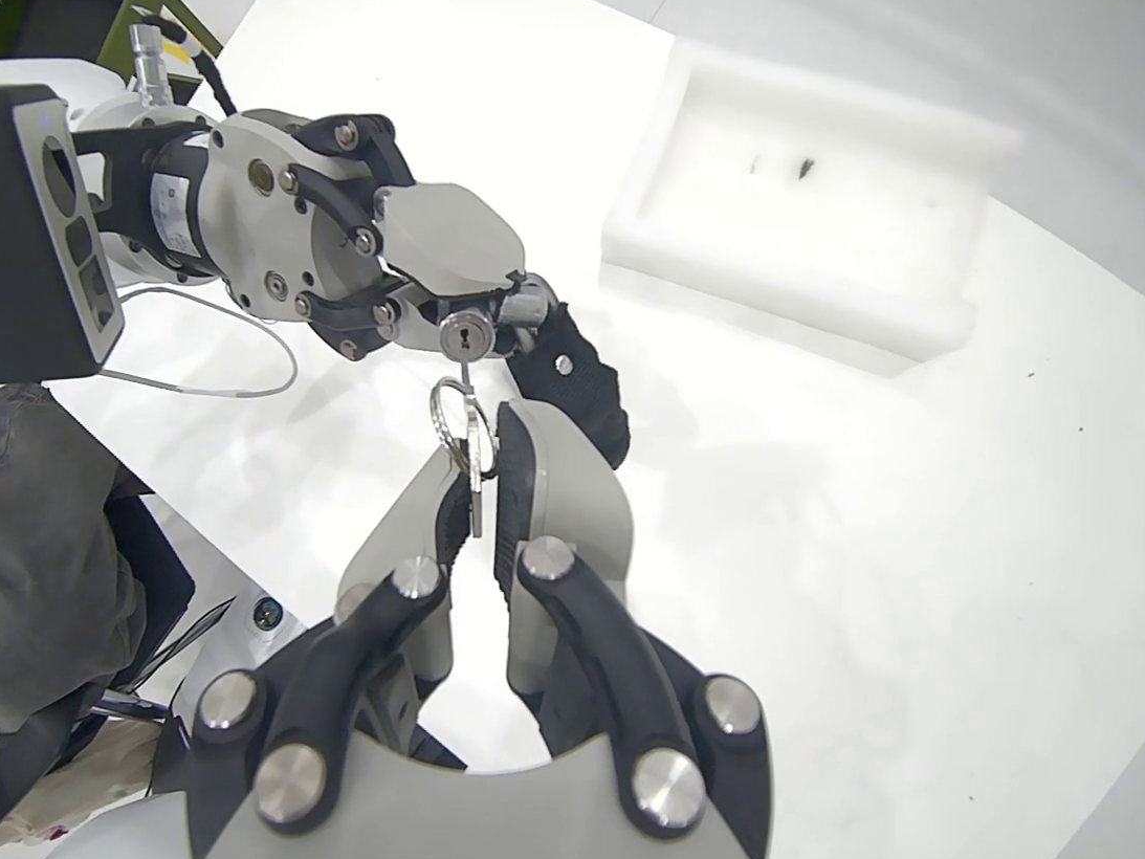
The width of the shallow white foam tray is 167 millimetres.
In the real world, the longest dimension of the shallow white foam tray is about 256 millimetres.
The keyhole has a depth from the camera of 181 millimetres.
